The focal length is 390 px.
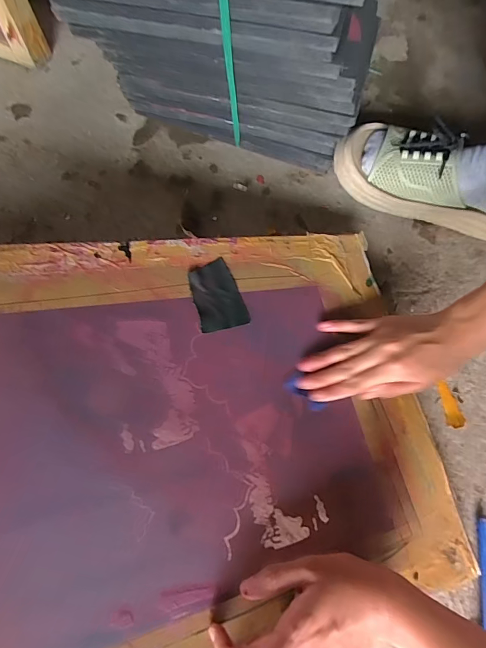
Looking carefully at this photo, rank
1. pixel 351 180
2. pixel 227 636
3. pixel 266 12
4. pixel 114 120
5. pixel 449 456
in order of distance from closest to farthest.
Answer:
pixel 227 636 < pixel 266 12 < pixel 449 456 < pixel 351 180 < pixel 114 120

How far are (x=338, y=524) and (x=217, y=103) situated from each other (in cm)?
46.9

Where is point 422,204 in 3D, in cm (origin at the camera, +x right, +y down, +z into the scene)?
(21.4, -14.3, 46.2)

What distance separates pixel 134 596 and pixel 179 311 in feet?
0.71

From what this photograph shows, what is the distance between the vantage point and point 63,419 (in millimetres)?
293

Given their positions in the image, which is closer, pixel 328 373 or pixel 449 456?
pixel 328 373

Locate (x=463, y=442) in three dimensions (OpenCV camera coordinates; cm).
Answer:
(23.6, 12.8, 41.4)

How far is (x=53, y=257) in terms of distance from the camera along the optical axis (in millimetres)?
331

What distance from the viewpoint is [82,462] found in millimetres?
284

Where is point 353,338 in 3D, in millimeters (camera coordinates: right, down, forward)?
(112, 15, 392)

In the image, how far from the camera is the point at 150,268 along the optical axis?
35.5 centimetres

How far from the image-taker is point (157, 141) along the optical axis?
53.7 centimetres

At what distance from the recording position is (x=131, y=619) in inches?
10.09

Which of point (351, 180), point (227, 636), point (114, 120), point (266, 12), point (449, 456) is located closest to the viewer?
point (227, 636)

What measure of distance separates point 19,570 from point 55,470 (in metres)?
0.06

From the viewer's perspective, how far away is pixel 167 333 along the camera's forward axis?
0.34 metres

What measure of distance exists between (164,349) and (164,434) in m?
0.07

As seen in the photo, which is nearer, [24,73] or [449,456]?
[449,456]

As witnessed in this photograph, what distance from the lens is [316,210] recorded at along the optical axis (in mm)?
502

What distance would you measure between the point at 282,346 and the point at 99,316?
167mm

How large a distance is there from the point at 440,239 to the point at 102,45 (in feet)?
1.49

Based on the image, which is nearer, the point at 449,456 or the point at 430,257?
the point at 449,456

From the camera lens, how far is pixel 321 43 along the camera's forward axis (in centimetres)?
35.7
